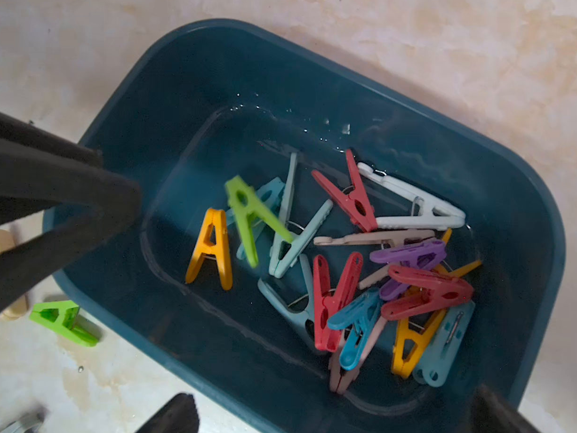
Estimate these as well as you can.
> Is it untrue that the yellow clothespin seen at column 214, row 228 is not left of the blue clothespin seen at column 359, row 314?
yes
> Which direction, right or left in the image, do you nudge the blue clothespin seen at column 359, row 314 to move it nearer the yellow clothespin seen at column 214, row 228?
left
